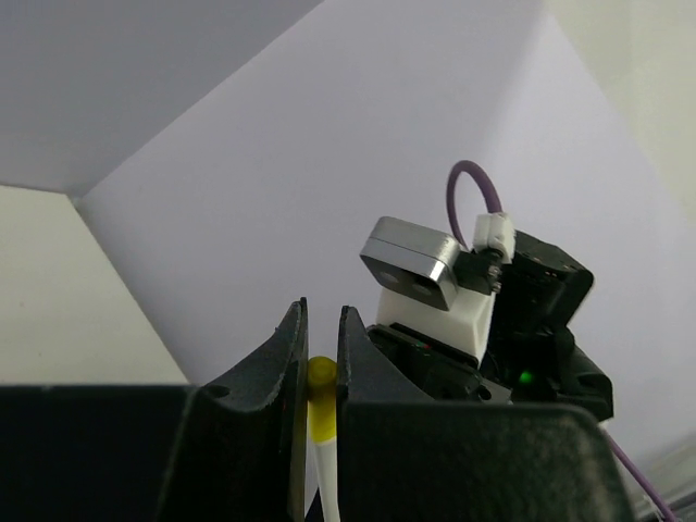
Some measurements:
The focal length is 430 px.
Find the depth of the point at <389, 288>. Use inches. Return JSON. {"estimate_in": 8.8}
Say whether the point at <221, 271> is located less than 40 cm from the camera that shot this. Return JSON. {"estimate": false}
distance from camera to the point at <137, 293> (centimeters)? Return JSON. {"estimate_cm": 82.3}
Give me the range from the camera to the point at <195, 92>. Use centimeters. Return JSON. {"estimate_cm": 76.4}
